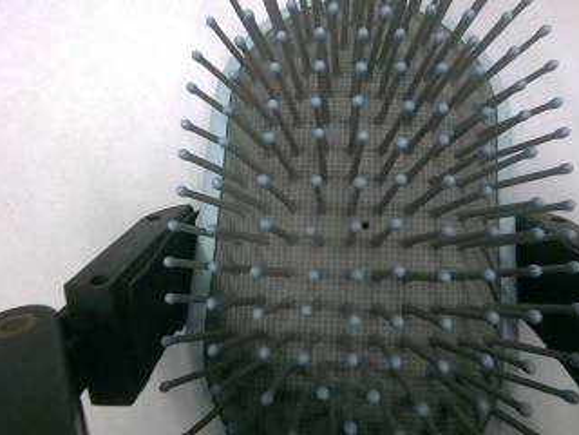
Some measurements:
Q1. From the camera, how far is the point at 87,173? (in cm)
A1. 11.1 cm.

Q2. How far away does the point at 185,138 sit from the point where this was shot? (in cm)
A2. 11.1 cm.

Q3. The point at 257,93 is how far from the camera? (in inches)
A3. 3.4 in.

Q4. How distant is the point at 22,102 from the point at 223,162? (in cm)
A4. 6.8 cm.

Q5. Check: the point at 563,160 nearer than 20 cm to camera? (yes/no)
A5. Yes.

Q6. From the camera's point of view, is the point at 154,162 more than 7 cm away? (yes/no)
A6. Yes.

